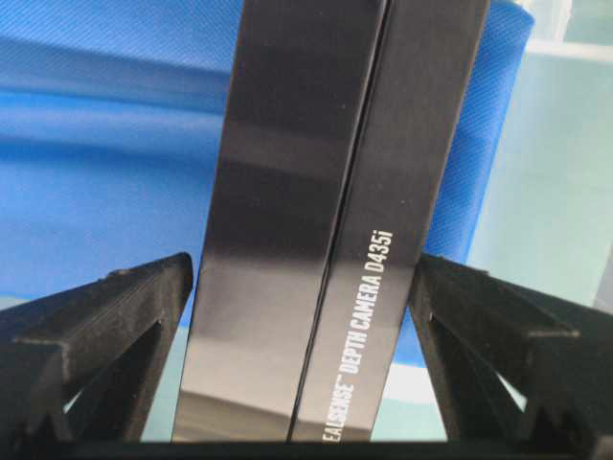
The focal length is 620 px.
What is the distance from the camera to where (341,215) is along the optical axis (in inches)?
5.74

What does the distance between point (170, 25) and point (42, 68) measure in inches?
2.03

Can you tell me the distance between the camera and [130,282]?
0.122 m

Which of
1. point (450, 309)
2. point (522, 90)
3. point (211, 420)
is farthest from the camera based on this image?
point (522, 90)

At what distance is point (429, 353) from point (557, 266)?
15.4 centimetres

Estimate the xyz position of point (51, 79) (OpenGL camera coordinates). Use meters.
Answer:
(-0.093, 0.059, -0.230)

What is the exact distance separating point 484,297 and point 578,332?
0.069 feet

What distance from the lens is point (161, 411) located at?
29.0cm

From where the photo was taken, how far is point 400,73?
0.136 metres

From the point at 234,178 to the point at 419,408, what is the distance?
16.7 cm

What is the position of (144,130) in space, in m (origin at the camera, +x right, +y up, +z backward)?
(-0.060, 0.040, -0.233)

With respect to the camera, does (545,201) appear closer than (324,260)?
No

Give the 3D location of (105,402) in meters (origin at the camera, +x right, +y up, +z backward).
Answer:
(-0.038, -0.032, -0.121)

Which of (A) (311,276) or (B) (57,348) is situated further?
(A) (311,276)

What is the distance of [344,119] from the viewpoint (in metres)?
0.139

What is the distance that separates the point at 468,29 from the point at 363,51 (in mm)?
23

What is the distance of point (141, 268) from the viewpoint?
0.436 feet

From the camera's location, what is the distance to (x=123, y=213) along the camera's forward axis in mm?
242

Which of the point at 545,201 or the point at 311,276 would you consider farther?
the point at 545,201

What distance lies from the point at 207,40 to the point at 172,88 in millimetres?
22

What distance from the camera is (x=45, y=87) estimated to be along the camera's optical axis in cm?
23.1

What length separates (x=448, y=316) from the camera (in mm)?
134

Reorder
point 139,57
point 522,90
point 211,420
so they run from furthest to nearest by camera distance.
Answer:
point 522,90 → point 139,57 → point 211,420
